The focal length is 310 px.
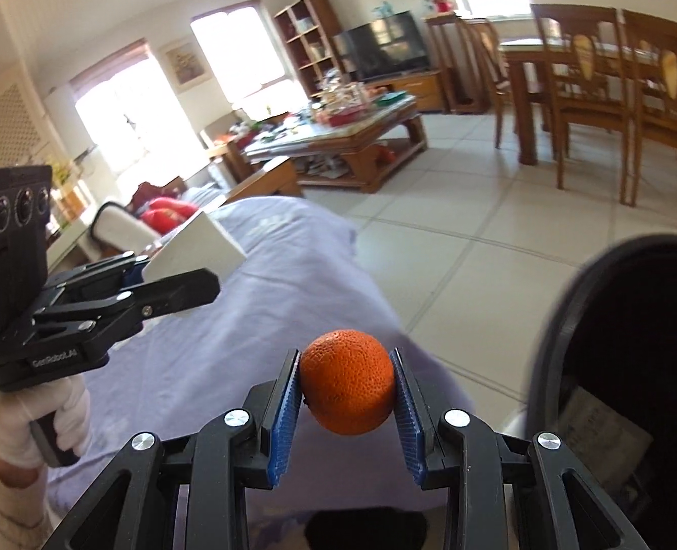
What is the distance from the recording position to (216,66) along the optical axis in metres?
3.086

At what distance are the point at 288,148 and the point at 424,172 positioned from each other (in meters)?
0.984

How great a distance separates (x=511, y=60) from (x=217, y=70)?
339.3 centimetres

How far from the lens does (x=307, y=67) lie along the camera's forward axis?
3755mm

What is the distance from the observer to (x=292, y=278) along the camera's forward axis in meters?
0.284

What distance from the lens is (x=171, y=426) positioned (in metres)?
0.203

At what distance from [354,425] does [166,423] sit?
19.4 cm

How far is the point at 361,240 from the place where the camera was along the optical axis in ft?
5.388

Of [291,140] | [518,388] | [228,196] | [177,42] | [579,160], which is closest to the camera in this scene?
[518,388]

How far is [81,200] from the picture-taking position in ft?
4.687

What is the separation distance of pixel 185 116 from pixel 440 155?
9.450 feet

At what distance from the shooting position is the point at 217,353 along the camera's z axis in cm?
25.0

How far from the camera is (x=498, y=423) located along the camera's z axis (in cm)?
71.4

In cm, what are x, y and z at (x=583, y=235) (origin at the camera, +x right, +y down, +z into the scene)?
(107.4, -18.8, 105.6)

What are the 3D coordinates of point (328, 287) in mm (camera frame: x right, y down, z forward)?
(-9, 11, 263)

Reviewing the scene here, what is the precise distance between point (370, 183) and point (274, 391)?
6.475 feet

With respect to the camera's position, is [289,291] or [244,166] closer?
[289,291]

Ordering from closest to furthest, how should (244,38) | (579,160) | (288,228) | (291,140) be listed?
(288,228), (579,160), (291,140), (244,38)

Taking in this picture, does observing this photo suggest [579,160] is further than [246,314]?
Yes

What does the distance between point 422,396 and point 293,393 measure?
42 millimetres

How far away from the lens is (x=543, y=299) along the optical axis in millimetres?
937

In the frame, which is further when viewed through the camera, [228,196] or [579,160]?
[579,160]

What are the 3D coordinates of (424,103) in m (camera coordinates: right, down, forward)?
(0.921, -1.865, 2.930)
